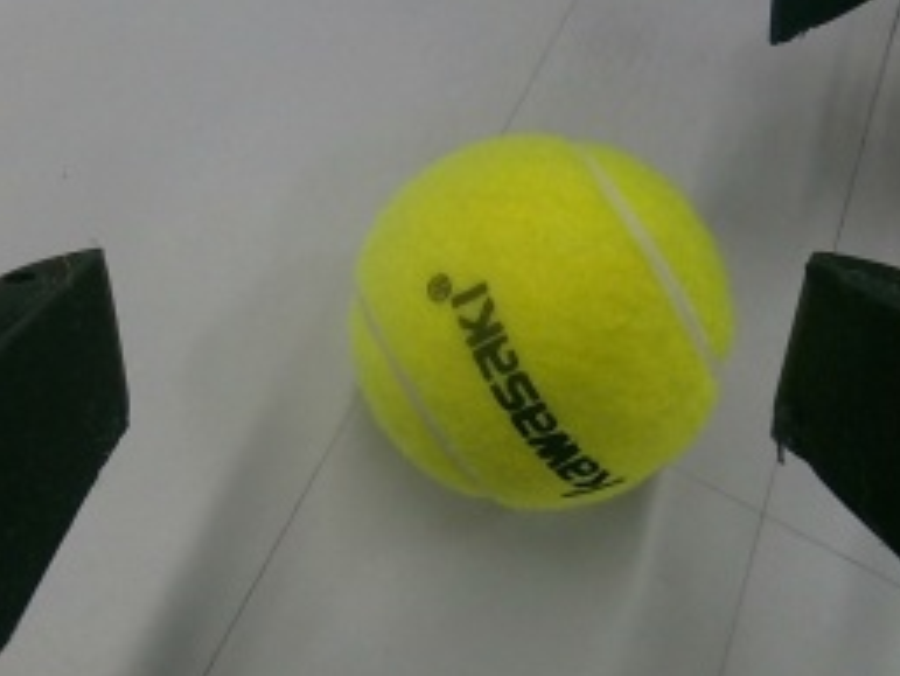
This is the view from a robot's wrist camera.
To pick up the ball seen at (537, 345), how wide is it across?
Something like 5.9cm.
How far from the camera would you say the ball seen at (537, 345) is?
Depth: 10.8cm.
